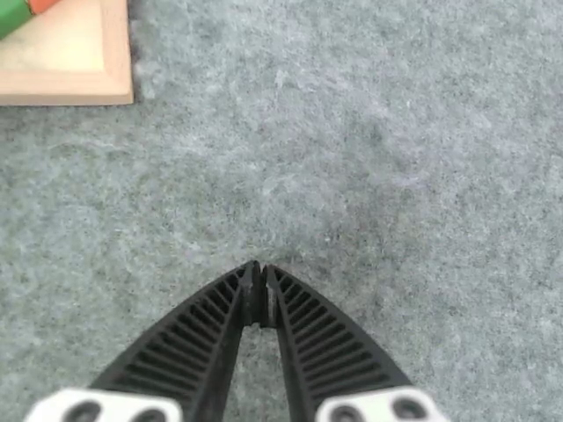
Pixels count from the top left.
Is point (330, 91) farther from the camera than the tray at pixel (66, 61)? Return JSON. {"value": true}
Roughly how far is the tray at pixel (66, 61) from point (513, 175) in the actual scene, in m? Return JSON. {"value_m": 0.207}
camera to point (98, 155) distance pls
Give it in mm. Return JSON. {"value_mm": 145}
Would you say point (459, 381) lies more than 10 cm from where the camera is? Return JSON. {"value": true}
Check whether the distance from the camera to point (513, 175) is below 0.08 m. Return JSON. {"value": false}
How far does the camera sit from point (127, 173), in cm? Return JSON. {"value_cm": 14.7}
